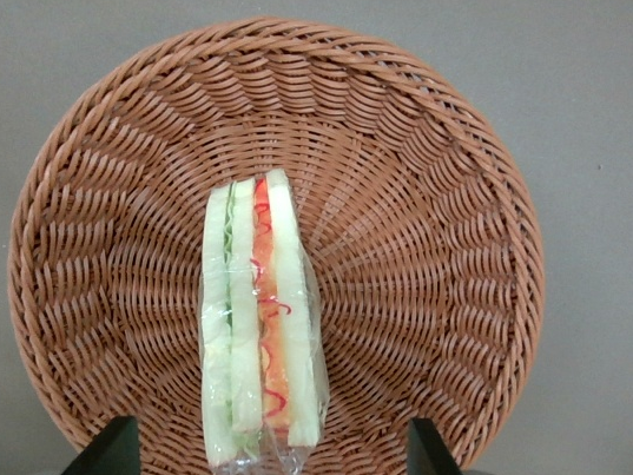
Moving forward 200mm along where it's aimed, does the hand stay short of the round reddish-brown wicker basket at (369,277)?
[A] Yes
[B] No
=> B
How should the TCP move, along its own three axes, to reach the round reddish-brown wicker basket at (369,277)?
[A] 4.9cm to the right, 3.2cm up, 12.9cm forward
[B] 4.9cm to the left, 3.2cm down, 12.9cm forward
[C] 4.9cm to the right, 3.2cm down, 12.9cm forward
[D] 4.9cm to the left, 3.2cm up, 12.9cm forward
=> A
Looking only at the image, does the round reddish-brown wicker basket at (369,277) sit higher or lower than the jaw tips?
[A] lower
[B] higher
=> B
